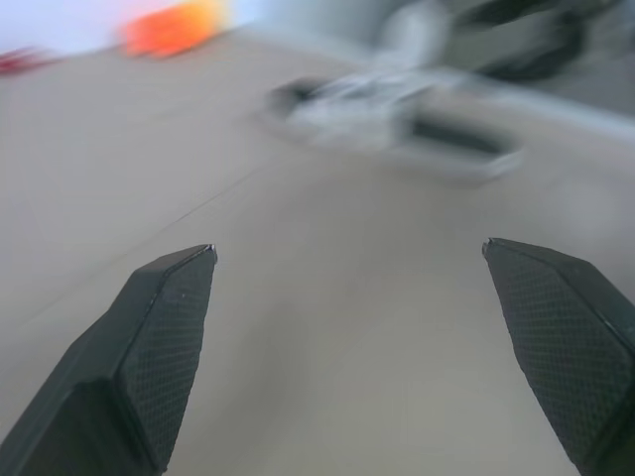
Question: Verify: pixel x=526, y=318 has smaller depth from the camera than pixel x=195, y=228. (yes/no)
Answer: yes

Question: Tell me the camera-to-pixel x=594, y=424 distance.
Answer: 62 mm

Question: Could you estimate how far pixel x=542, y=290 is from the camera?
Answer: 77 mm

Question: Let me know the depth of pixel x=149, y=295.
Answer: 67 mm

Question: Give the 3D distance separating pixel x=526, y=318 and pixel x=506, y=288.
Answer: 11 mm

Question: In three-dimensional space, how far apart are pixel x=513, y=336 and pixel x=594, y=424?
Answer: 28 mm

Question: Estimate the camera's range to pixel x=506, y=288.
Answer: 93 mm

